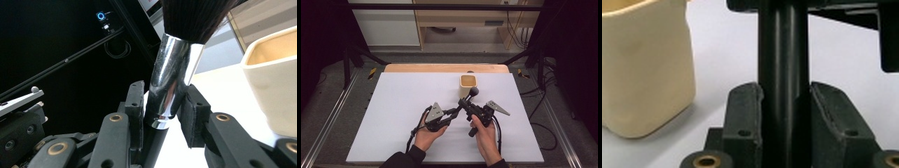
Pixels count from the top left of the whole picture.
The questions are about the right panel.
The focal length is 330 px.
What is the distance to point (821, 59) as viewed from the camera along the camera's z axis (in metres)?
0.38

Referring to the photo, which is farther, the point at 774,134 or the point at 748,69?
the point at 748,69

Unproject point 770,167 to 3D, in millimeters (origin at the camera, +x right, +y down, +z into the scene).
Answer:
(6, 22, 88)

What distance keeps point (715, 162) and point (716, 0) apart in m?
0.49

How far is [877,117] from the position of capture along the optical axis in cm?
29.1

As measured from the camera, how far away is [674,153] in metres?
0.25

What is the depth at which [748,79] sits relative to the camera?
0.34 m

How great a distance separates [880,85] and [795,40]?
10.54 inches

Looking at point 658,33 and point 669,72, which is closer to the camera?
point 658,33

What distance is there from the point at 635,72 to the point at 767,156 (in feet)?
0.54

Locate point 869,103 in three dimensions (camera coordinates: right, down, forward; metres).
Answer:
(0.111, 0.019, 0.307)

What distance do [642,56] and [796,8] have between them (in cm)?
15.8

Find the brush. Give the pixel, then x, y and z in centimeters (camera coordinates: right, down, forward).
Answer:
(785, 138), at (1.0, 1.5, 8.9)

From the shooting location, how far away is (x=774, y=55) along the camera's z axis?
9.3 cm

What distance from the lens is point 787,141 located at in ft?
0.29

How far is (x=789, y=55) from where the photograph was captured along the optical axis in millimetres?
92

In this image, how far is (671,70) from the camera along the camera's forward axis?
0.835ft

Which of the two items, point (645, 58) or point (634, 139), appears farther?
point (634, 139)
